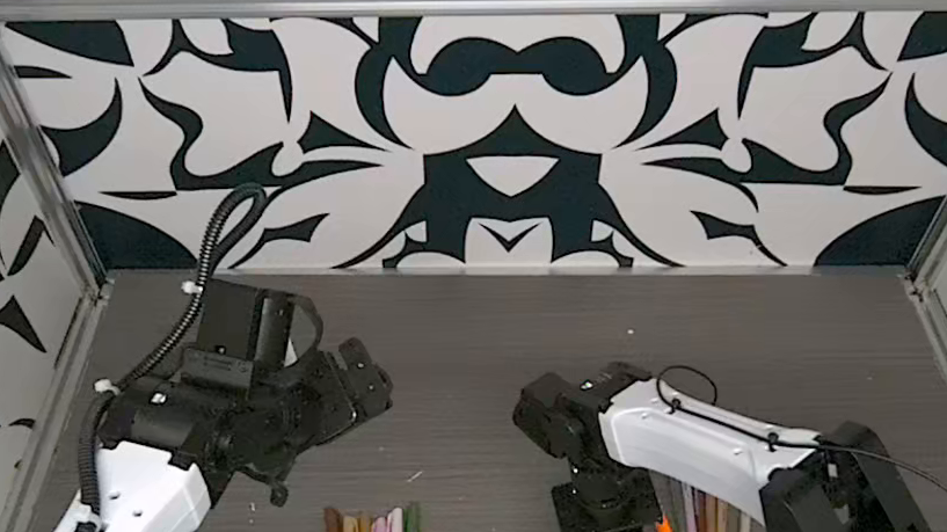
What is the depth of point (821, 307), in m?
1.243
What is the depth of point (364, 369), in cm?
71.8
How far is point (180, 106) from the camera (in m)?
1.072
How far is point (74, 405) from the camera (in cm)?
111.9
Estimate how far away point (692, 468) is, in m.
0.654
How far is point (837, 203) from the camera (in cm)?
119.2
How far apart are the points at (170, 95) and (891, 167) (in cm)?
92.2
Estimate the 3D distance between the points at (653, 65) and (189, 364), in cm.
69.8
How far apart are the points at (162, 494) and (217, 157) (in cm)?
73.2
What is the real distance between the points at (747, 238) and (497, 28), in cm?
47.3
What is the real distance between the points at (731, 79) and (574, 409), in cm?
54.5
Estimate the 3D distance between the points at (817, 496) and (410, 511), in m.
0.530
